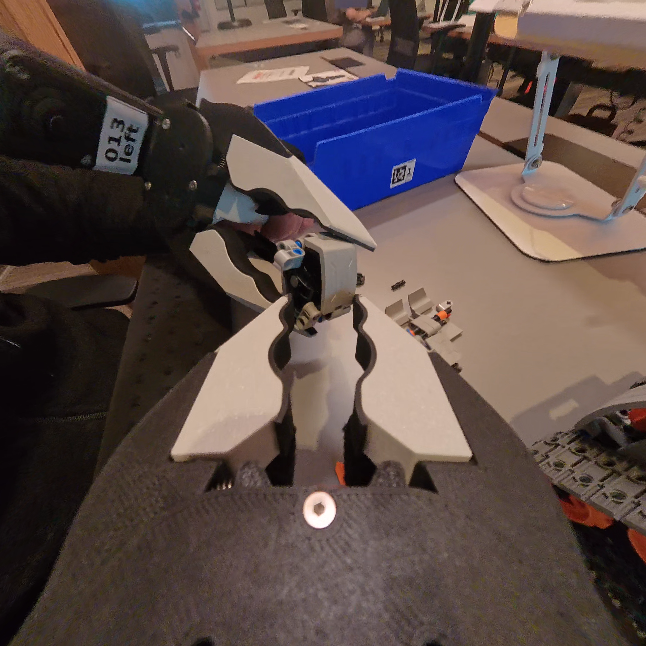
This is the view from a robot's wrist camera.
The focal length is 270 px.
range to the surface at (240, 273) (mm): 166
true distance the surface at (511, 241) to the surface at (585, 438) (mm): 253
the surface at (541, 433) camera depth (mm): 195
